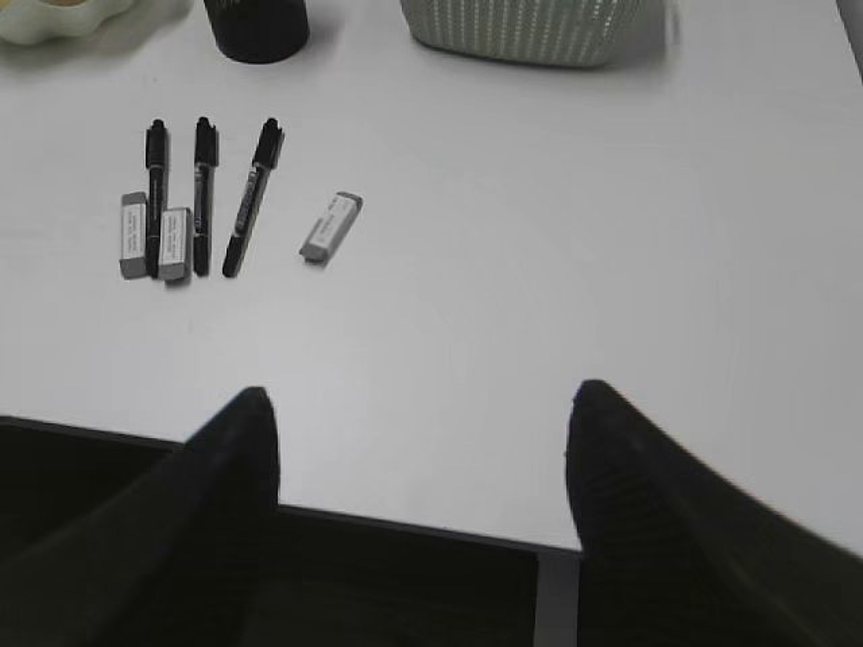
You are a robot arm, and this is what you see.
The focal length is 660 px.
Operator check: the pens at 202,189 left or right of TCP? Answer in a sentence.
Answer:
From the hand's current position, the pens at 202,189 are to the left.
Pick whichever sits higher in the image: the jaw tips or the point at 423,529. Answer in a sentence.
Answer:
The jaw tips are higher in the image.
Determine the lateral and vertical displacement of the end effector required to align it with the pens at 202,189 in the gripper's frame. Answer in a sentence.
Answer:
Move the gripper 14.3 cm to the left and 4.3 cm down.
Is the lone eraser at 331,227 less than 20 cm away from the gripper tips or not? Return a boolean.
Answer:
false
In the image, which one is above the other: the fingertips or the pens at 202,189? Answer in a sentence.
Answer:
The pens at 202,189 appears above the fingertips in the image.
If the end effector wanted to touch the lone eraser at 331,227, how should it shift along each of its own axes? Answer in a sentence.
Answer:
Shift 5.6 cm to the left, 5.9 cm down and 30.3 cm forward.
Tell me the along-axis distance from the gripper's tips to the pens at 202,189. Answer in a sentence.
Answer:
Measured along the approach axis, the fingertips are short of the pens at 202,189 by 33.6 cm.
